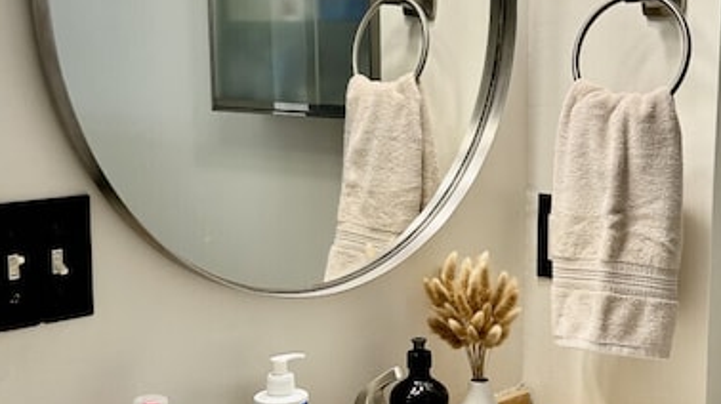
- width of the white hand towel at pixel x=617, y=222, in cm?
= 14.7
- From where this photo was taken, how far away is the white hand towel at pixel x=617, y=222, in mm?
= 1890
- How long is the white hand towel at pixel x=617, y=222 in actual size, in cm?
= 29.6
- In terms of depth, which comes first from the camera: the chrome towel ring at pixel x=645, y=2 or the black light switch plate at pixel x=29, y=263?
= black light switch plate
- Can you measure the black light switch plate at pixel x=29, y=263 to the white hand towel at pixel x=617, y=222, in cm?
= 66.1
